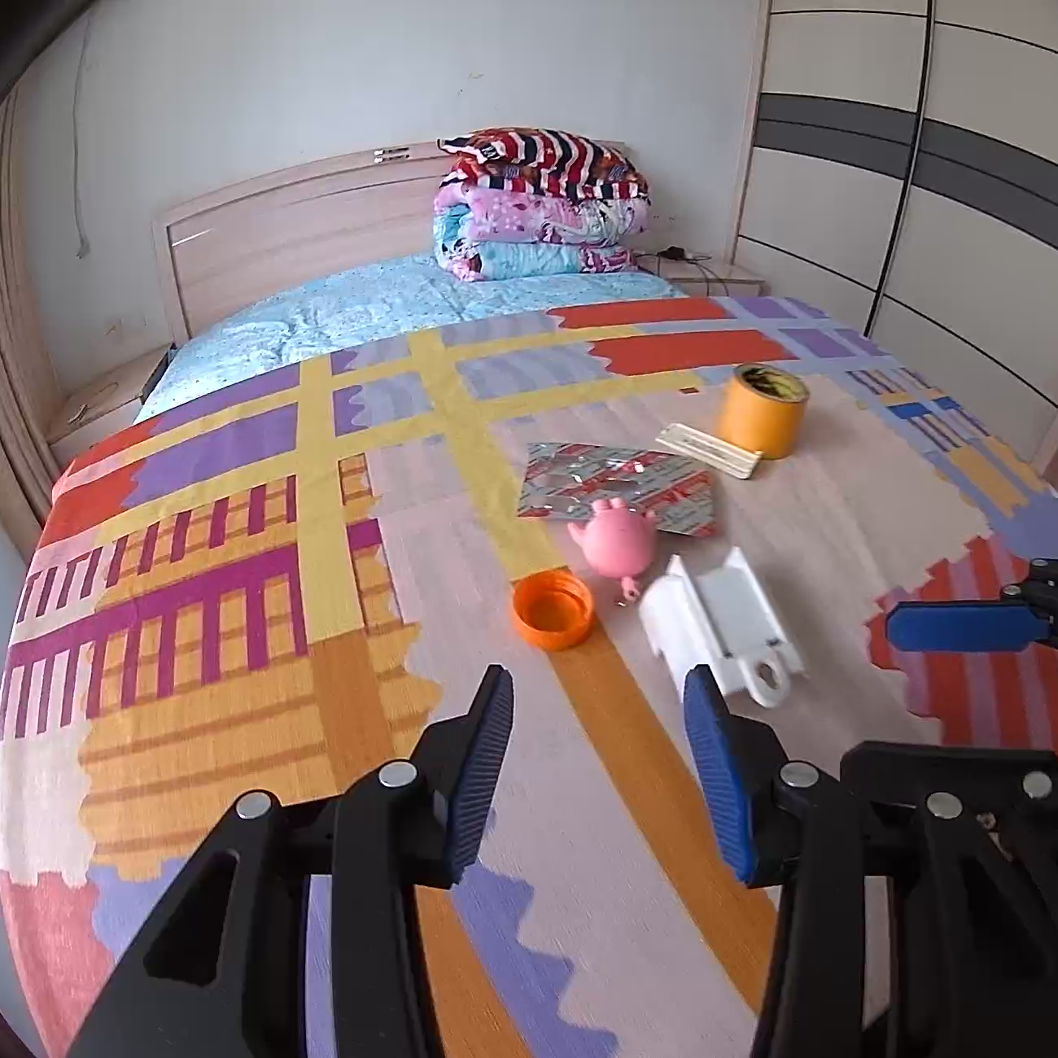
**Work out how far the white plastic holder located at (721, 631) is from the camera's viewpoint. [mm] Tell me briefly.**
The range from the camera to the white plastic holder located at (721, 631) is 171 millimetres.

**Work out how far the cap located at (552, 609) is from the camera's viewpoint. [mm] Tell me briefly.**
The range from the camera to the cap located at (552, 609) is 193 millimetres.

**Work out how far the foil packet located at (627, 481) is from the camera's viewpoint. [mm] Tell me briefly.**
The range from the camera to the foil packet located at (627, 481) is 238 millimetres.

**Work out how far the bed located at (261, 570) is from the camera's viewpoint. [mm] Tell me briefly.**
The range from the camera to the bed located at (261, 570) is 192 millimetres.

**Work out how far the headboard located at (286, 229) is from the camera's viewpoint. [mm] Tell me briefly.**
The range from the camera to the headboard located at (286, 229) is 1178 millimetres.

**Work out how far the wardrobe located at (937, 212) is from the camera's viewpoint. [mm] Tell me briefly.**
The range from the camera to the wardrobe located at (937, 212) is 1130 millimetres.

